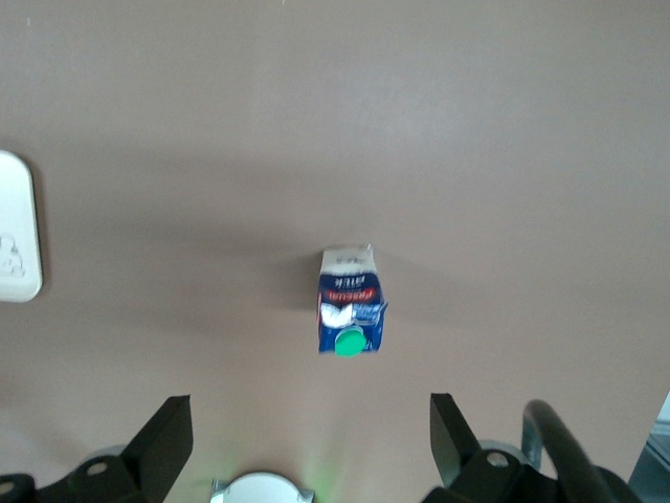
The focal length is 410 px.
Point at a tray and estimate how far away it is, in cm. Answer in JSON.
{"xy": [16, 231], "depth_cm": 57.8}
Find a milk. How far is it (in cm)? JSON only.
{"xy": [351, 302], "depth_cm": 44.2}
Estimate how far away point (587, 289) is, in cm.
63.5
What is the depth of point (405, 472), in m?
0.733
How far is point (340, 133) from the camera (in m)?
0.558
